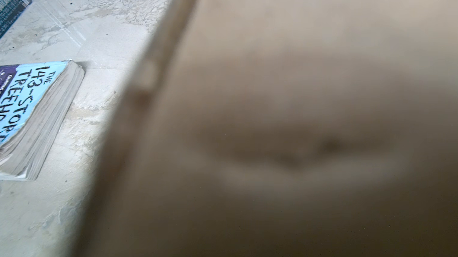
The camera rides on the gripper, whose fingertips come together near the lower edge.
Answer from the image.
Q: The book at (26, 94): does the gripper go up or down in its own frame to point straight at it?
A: Up
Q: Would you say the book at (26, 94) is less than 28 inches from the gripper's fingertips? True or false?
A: True
